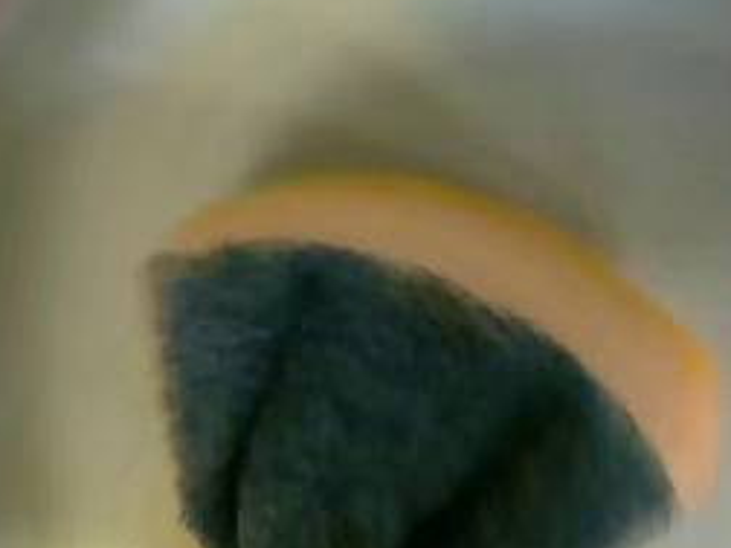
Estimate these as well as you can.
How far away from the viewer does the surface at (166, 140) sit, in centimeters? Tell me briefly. 11.2 cm from the camera.
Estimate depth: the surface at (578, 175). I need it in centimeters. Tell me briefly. About 11.6 cm.
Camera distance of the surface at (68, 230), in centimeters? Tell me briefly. Maybe 11.3 cm.
